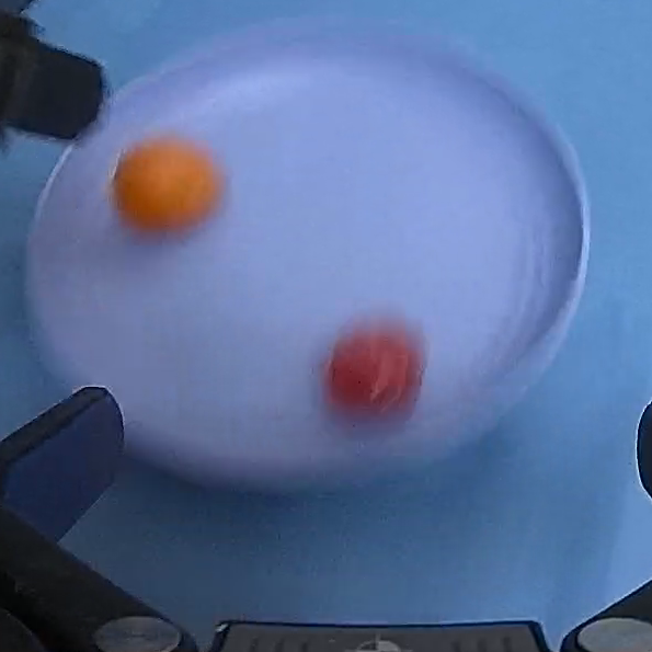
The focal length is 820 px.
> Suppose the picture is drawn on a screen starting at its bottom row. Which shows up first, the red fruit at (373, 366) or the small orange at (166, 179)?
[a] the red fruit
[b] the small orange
[a]
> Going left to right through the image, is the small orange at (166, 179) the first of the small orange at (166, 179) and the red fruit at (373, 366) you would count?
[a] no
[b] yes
[b]
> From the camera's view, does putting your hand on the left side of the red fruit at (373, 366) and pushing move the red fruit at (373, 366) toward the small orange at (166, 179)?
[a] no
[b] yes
[a]
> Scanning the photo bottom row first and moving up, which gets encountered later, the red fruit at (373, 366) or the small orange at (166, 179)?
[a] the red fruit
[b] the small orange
[b]
